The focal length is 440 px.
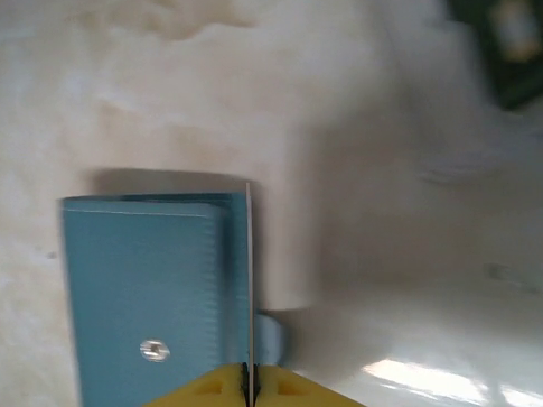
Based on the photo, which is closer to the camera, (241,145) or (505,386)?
(505,386)

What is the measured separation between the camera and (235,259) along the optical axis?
0.474ft

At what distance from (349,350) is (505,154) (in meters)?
0.073

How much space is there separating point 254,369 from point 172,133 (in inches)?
3.97

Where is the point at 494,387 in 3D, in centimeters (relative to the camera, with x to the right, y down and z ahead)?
(6.2, 5.1, 12.3)

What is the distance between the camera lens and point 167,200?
0.526 feet

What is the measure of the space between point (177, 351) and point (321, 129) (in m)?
0.089

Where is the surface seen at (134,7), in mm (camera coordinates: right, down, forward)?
(-51, -72, 163)

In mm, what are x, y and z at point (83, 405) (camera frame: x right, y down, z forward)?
(-78, 83, 174)

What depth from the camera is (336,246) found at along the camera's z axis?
0.139 m

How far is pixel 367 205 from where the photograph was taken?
5.25 inches

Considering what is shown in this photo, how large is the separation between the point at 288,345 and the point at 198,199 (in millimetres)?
59

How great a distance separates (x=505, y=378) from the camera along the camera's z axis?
0.399 feet

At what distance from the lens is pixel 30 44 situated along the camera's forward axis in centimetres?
18.9

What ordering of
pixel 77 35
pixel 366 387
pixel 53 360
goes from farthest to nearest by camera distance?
pixel 53 360 → pixel 77 35 → pixel 366 387

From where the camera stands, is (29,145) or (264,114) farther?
(29,145)

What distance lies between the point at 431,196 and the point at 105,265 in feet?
0.370

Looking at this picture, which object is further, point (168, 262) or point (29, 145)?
point (29, 145)

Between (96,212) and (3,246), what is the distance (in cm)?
9.0

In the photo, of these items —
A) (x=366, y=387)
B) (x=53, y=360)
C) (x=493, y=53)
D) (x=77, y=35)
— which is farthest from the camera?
(x=53, y=360)

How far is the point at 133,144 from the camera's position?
0.169m

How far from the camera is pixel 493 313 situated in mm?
122

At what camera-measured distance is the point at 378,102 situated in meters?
0.129
